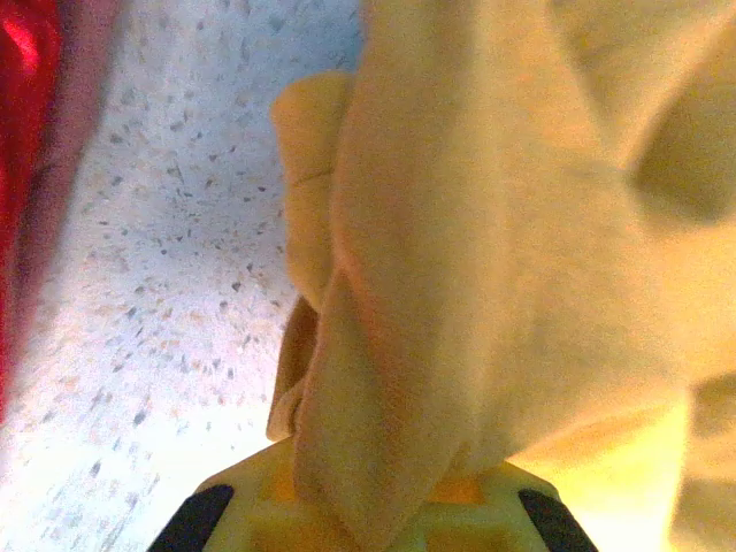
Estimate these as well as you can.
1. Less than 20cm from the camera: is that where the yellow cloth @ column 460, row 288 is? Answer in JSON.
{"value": true}
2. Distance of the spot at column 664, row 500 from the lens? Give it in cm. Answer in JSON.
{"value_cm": 13.3}
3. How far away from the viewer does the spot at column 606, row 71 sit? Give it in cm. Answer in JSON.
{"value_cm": 11.9}
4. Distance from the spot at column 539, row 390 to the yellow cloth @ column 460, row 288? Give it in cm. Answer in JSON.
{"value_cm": 3.3}
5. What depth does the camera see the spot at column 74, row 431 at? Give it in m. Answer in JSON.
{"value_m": 0.129}
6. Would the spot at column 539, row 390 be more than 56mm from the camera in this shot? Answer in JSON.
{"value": true}
